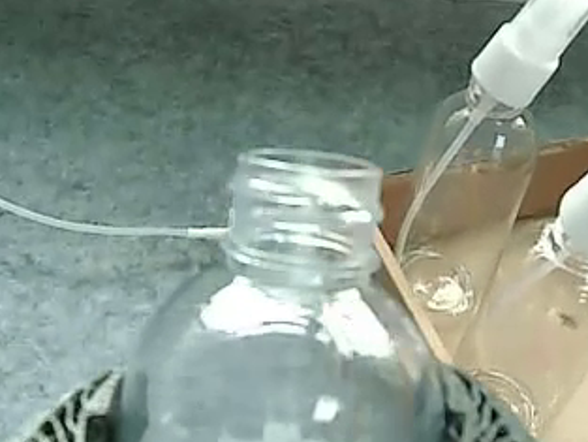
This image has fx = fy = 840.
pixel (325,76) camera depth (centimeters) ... 45.5
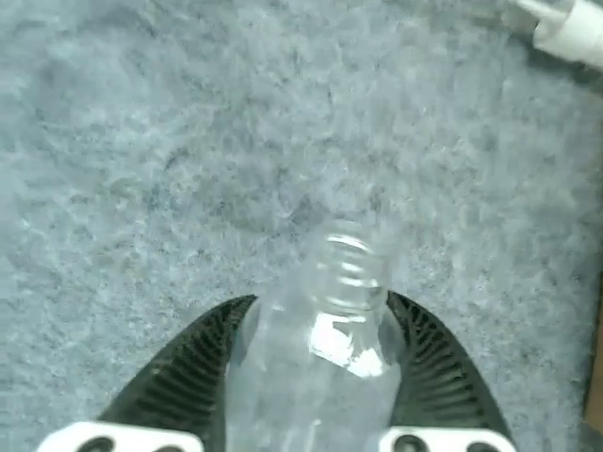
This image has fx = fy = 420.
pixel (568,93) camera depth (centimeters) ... 18.8
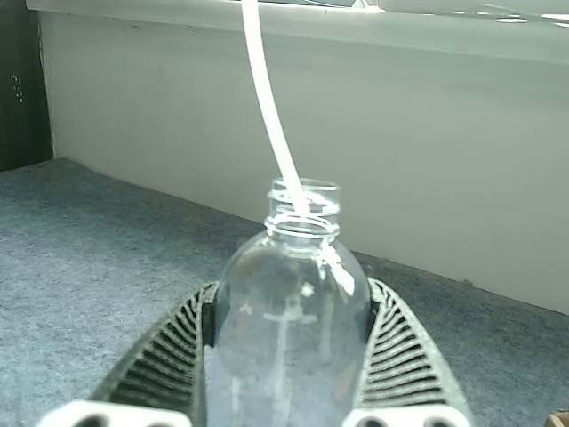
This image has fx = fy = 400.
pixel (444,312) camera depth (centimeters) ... 40.4
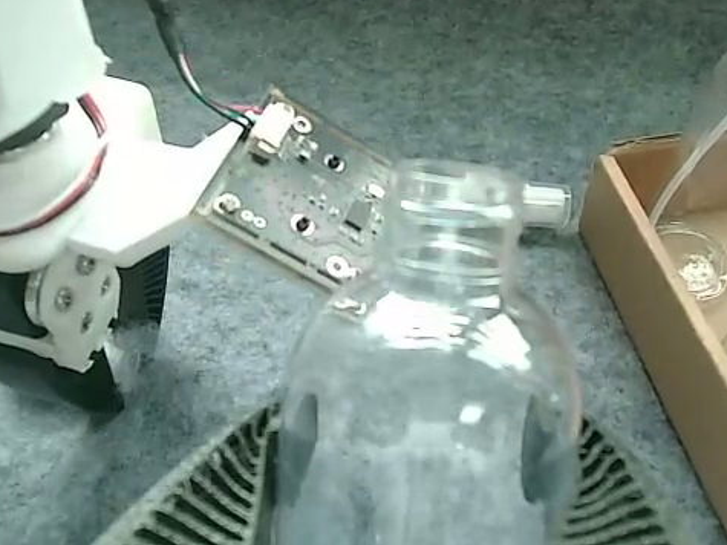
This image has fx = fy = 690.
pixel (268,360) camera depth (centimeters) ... 24.5
